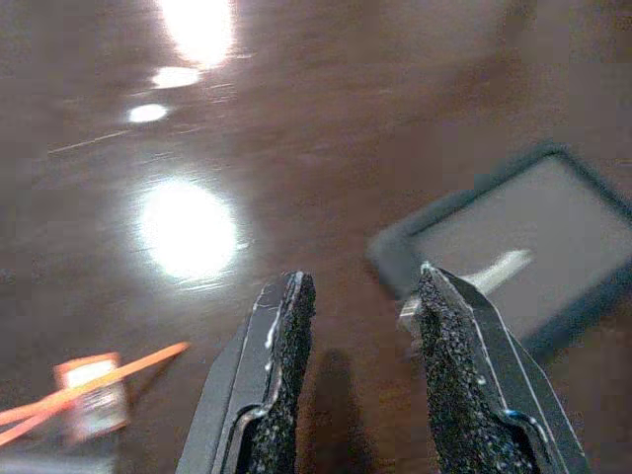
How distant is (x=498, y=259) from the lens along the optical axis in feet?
0.478

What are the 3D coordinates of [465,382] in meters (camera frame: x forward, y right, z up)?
(0.070, 0.026, -0.026)

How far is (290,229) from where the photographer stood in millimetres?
149

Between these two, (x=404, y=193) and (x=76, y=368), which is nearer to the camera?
(x=76, y=368)

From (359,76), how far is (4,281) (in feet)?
0.539

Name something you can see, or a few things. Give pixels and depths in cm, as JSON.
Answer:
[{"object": "orange tag", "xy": [94, 399], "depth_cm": 11.9}]

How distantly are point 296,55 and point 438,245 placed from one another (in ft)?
0.376

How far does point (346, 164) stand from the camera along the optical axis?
0.164m

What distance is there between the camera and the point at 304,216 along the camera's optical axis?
0.152 meters

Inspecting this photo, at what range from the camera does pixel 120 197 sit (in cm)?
15.3

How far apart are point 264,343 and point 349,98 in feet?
0.446

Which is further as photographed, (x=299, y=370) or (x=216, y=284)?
(x=216, y=284)

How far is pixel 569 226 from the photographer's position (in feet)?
0.498

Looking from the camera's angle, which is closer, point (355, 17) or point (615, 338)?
point (615, 338)

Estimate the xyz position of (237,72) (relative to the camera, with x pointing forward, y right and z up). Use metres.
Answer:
(0.185, -0.038, 0.078)

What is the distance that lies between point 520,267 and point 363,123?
8.6 cm

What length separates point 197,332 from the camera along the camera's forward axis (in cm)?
13.0

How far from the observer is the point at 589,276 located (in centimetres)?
14.3
